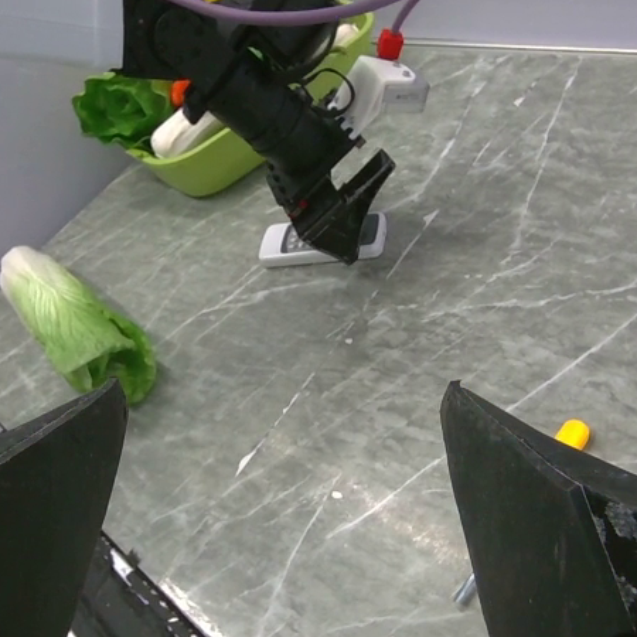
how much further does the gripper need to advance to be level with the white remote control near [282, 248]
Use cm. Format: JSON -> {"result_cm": 35.9}
